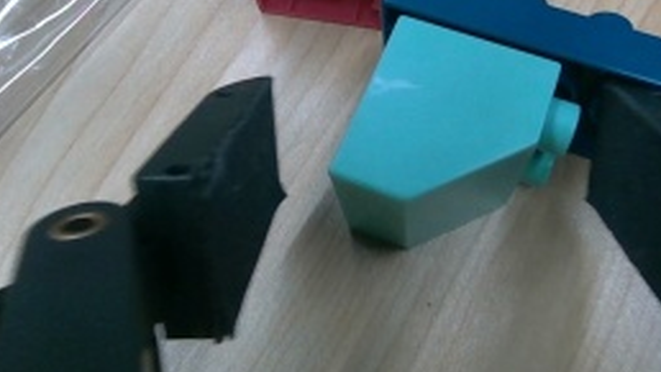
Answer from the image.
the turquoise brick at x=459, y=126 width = 4 centimeters
